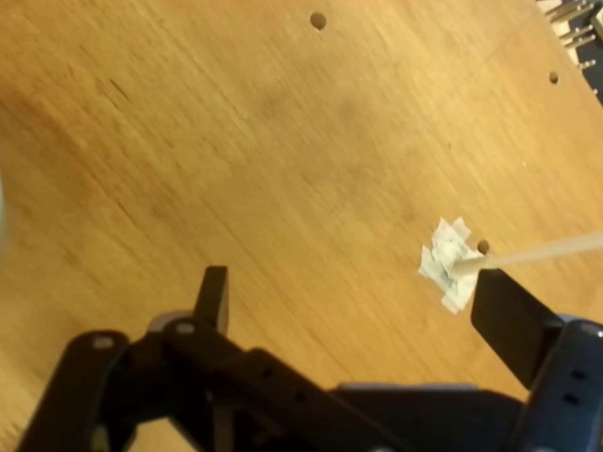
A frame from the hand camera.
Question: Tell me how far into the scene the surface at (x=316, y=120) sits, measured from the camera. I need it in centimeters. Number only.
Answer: 24

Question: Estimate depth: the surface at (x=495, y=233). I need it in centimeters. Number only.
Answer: 28

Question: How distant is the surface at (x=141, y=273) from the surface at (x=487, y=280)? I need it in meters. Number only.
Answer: 0.13

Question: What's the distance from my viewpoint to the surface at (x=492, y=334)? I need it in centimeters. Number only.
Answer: 15

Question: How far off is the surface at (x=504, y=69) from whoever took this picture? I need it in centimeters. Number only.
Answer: 30

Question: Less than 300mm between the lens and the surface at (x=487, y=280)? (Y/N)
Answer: Y

